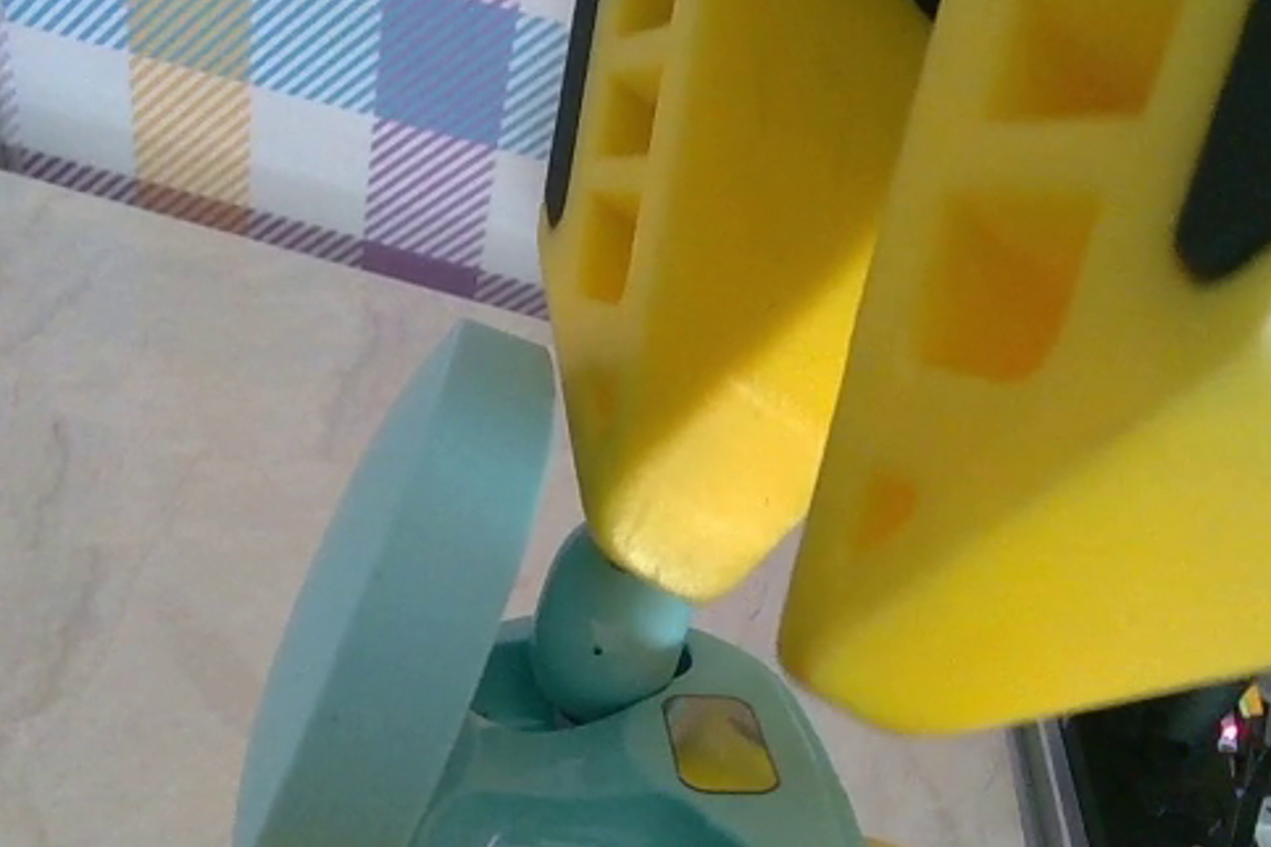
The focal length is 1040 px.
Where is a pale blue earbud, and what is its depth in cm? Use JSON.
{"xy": [606, 648], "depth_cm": 9.3}
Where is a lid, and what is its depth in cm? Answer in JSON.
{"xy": [390, 635], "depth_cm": 6.4}
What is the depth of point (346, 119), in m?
0.707
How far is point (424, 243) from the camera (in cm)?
74.7
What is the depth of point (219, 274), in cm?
63.6
